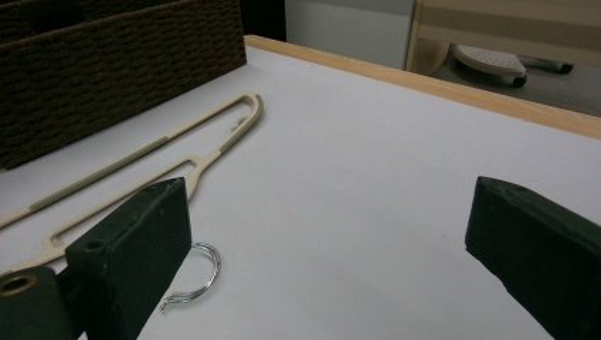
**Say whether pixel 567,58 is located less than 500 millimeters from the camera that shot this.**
No.

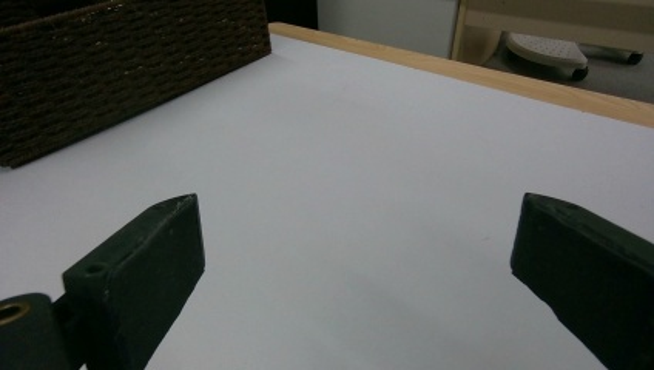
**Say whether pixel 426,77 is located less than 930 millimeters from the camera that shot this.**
Yes.

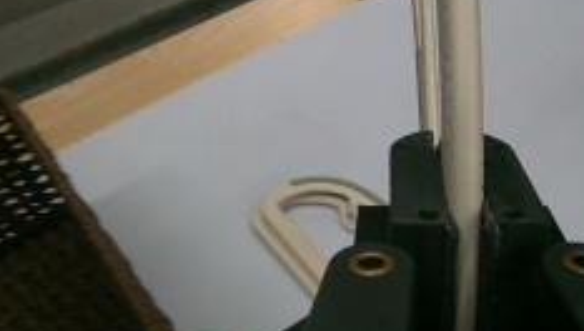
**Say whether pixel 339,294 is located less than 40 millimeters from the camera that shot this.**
No.

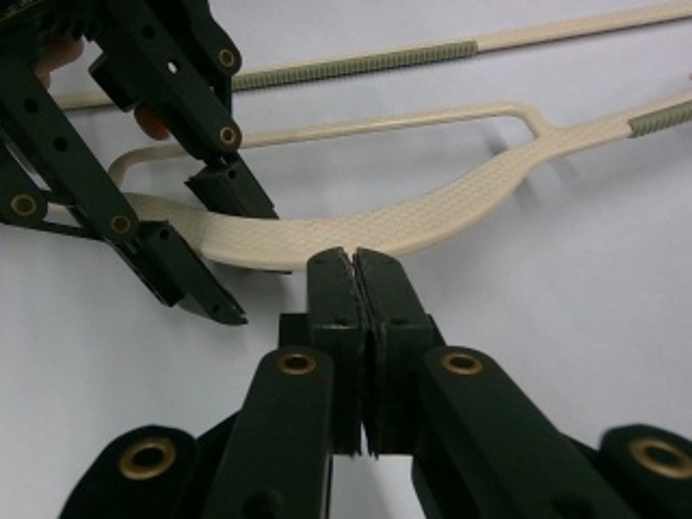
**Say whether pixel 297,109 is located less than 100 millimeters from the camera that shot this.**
No.

